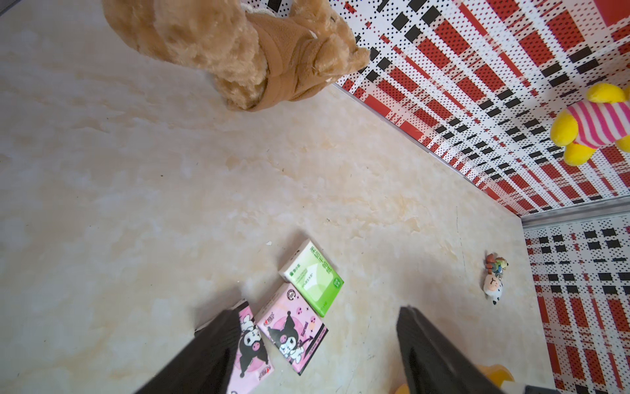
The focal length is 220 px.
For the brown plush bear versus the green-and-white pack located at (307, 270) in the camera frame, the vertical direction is up.
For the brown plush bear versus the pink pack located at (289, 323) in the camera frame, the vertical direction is up.
